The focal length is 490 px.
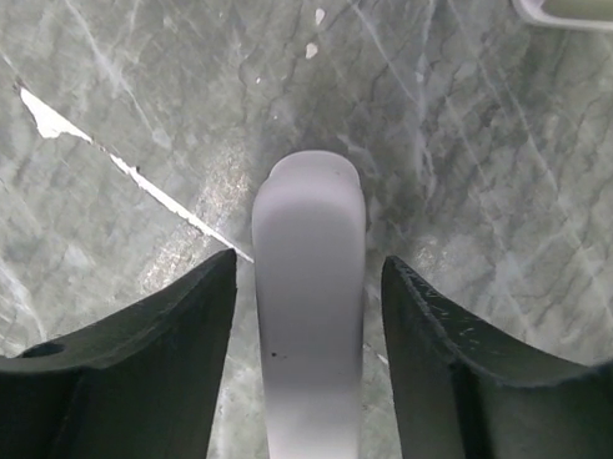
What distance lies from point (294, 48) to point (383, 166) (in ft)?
0.16

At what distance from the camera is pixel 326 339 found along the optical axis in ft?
0.42

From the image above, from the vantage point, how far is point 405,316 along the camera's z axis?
102 millimetres

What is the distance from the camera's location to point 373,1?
0.15 meters

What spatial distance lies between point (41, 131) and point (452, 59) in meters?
0.14

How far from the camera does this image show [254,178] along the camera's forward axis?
0.17m

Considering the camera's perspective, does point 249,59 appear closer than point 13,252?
Yes

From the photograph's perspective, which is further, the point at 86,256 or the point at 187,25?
the point at 86,256

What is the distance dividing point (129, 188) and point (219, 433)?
99 millimetres

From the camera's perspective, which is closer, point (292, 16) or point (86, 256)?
point (292, 16)

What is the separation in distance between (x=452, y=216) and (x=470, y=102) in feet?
0.12

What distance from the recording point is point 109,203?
171mm

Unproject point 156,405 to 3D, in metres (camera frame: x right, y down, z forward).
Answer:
(-0.025, 0.029, 0.082)

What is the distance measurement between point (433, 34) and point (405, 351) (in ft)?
0.33

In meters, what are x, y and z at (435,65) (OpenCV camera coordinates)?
(0.041, -0.052, 0.152)

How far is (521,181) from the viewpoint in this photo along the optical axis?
16.0 centimetres

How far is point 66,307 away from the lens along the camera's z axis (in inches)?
7.21

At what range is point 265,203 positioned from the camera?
118 mm

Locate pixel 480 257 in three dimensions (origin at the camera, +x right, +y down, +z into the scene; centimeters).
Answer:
(6.0, 1.0, 16.8)

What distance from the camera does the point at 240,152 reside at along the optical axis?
16.4 centimetres

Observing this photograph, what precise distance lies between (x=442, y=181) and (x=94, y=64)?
121mm
